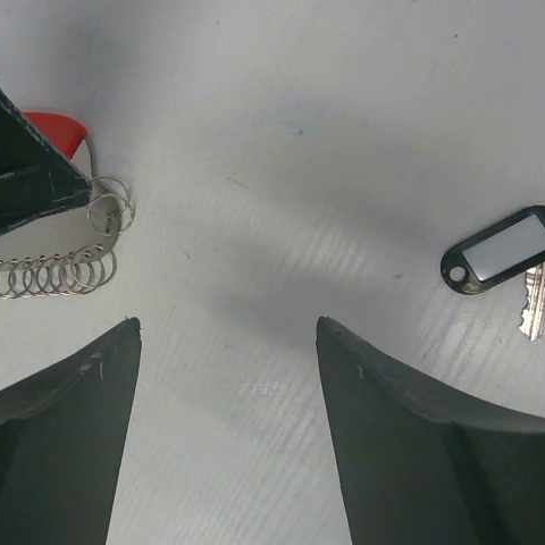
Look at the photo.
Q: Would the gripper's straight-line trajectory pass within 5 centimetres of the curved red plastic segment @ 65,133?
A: nope
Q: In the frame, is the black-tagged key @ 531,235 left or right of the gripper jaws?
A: right
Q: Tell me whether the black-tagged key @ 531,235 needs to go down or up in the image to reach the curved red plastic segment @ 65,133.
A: up
